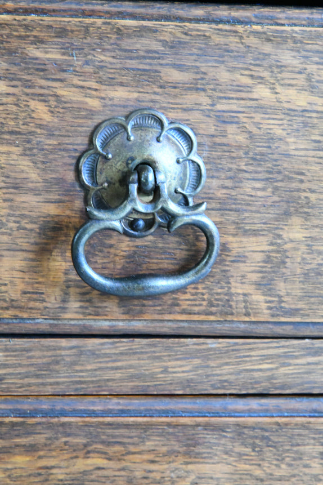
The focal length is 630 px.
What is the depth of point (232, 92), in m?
0.22
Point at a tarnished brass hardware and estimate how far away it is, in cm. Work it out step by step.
Position in the image: (143, 195)
Edge pixels: (143, 294), (144, 108)
Size in pixels = sqrt((144 - 143)**2 + (294 - 108)**2) = 186 px
True size ~ 6.6 cm
Distance from the camera = focal length * true size / size in pixels = 630 * 6.6 / 186 = 22.4 cm
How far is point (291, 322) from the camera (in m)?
0.24
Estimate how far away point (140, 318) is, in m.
0.24
